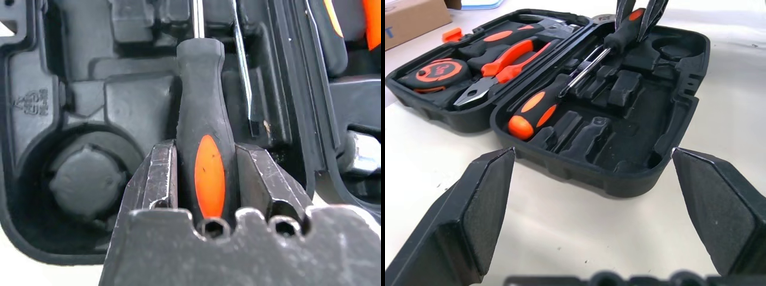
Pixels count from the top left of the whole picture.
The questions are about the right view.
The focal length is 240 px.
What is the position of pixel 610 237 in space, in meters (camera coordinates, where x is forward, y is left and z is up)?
(0.145, -0.022, -0.057)

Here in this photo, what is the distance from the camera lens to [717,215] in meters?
0.07

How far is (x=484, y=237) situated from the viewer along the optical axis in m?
0.07

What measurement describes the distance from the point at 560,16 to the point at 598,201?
0.28 m

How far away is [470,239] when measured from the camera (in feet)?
0.20

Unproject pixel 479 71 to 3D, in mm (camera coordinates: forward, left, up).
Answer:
(254, 103, 79)

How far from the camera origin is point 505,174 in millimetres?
92

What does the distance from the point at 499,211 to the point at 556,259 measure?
0.233 feet

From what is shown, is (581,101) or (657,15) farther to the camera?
(657,15)

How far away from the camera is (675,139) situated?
161 millimetres

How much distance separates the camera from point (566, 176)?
16.5cm

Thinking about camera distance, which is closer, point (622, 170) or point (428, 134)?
point (622, 170)

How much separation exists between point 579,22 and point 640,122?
19.0 centimetres

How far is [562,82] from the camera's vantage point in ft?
0.73

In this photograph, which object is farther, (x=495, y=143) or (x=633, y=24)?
(x=633, y=24)

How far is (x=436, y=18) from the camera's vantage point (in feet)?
1.39
